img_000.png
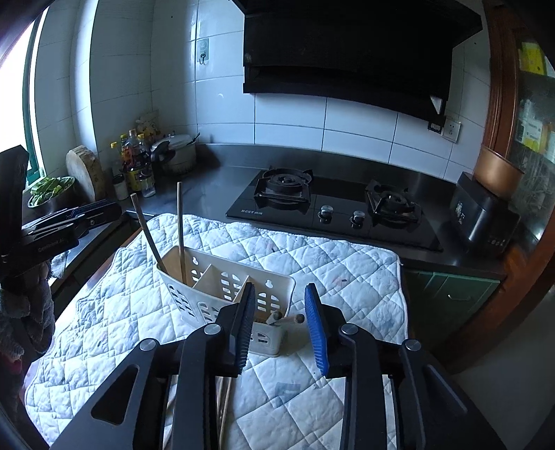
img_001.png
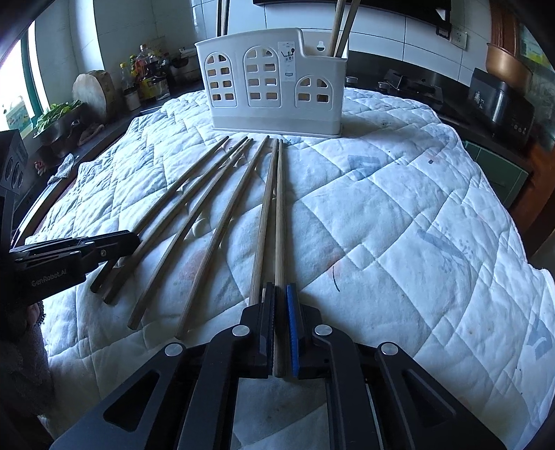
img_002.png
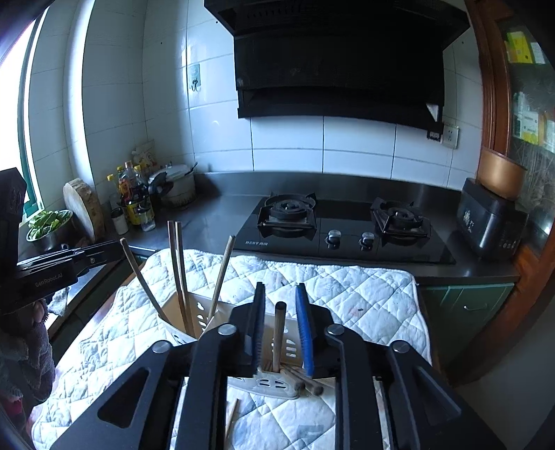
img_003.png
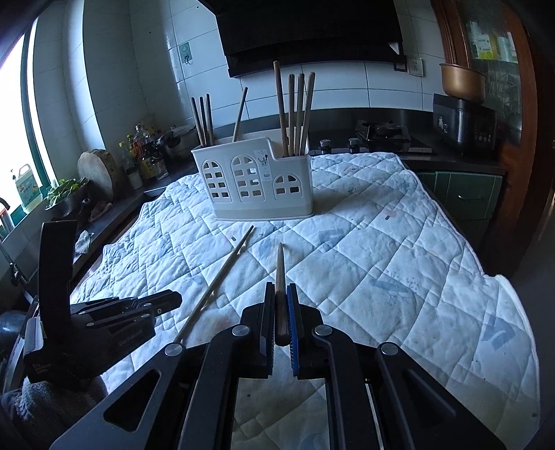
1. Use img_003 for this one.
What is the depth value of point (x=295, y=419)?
0.12m
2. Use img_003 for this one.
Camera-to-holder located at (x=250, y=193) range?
0.36m
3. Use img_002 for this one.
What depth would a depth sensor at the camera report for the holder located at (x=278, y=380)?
0.22m
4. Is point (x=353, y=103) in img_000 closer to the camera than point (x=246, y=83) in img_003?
Yes
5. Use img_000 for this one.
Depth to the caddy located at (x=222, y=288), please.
0.33m
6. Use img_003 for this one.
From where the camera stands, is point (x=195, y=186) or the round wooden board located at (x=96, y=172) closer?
Point (x=195, y=186)
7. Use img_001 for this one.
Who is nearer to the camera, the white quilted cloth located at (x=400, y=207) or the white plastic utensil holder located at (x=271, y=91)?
The white quilted cloth
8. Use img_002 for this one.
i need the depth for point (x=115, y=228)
0.77m
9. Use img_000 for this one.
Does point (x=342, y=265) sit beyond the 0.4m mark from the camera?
Yes
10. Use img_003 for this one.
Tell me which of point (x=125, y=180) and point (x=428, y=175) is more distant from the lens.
Point (x=125, y=180)
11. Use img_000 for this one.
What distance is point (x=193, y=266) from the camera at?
0.32m
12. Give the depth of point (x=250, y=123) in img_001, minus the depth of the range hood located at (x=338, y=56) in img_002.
-0.35m
